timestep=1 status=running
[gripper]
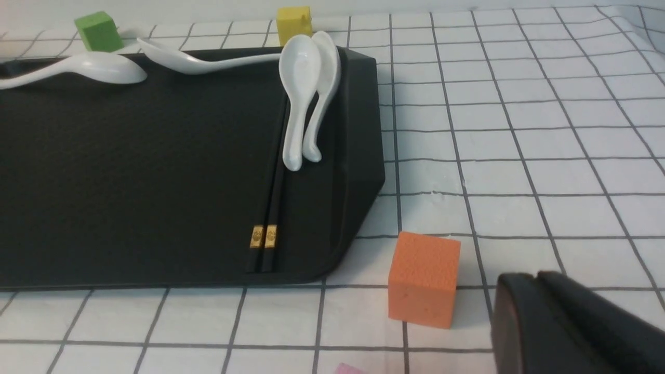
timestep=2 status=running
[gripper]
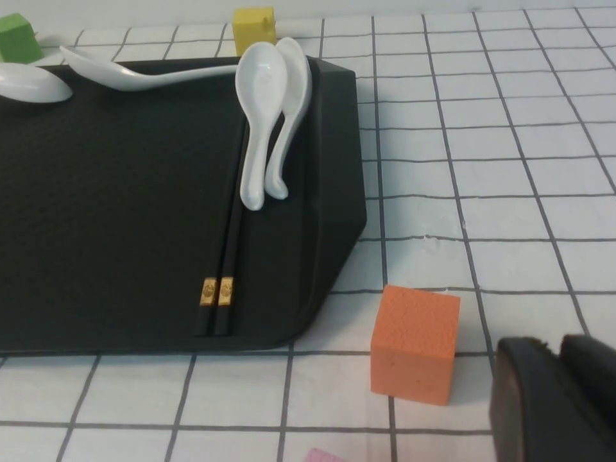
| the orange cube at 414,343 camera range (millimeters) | 242 |
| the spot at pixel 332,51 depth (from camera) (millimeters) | 533 |
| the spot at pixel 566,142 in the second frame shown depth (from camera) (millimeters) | 401 |
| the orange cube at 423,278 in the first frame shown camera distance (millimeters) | 244 |
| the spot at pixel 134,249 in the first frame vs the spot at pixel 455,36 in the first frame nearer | spot at pixel 134,249 in the first frame |
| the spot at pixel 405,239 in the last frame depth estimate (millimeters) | 340 |
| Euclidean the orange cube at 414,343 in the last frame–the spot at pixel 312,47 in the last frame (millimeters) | 372 |
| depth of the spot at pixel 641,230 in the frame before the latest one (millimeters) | 303 |
